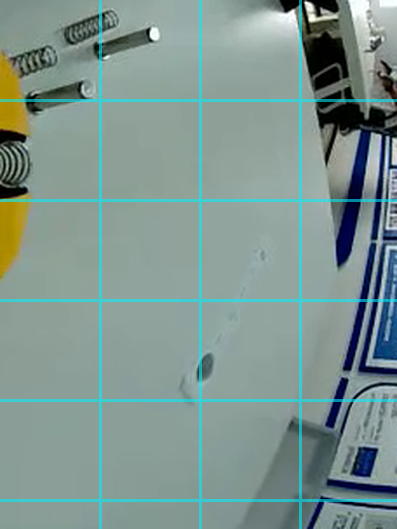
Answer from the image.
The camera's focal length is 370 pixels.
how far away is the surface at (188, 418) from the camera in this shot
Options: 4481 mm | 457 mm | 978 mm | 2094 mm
457 mm
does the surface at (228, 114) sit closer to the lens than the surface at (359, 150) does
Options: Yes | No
Yes
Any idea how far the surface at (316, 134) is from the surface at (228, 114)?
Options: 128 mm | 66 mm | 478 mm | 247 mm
478 mm
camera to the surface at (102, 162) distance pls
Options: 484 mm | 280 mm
280 mm
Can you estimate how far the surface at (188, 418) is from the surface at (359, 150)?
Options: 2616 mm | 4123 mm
4123 mm
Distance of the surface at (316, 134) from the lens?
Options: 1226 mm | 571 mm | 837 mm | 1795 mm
837 mm
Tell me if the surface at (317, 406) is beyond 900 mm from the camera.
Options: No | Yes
Yes
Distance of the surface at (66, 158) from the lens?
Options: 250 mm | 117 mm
250 mm
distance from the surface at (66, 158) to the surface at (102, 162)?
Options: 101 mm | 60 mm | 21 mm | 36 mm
36 mm
